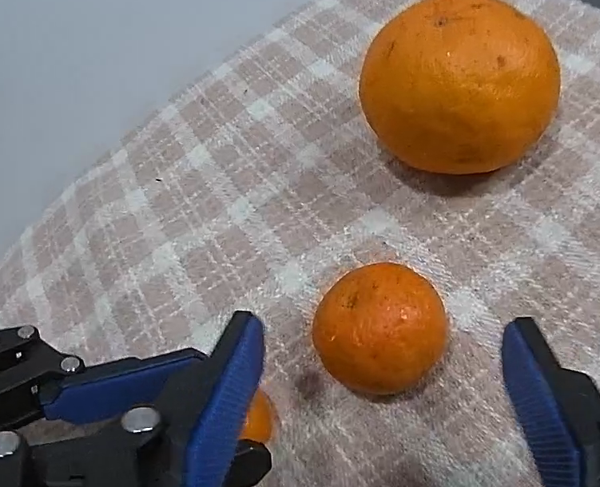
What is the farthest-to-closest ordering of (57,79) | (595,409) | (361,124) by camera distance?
(57,79) → (361,124) → (595,409)

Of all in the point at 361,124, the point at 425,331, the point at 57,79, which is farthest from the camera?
the point at 57,79

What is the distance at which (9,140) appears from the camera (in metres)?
0.25

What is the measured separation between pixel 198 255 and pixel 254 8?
16.4cm

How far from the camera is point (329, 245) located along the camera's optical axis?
7.27 inches

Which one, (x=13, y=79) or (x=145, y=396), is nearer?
(x=145, y=396)

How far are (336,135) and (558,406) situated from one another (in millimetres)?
162

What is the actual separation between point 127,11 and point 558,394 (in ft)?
0.88

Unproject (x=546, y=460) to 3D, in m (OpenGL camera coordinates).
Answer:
(0.044, -0.042, -0.077)

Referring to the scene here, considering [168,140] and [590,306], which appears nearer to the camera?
[590,306]

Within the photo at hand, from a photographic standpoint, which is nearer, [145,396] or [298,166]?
[145,396]

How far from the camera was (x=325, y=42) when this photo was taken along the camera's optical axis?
25.6cm

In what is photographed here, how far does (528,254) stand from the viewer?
15.1 centimetres

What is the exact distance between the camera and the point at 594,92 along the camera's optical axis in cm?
17.0

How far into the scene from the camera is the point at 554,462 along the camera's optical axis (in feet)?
0.24

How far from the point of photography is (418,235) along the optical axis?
17.3cm

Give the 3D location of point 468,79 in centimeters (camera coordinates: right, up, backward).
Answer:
(5.1, 5.0, -13.8)

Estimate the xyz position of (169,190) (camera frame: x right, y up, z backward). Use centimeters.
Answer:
(-6.5, 2.5, -23.9)

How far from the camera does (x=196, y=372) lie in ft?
0.32

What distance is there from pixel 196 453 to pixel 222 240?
0.14m

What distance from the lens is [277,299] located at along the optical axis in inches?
7.09

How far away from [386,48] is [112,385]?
146 mm
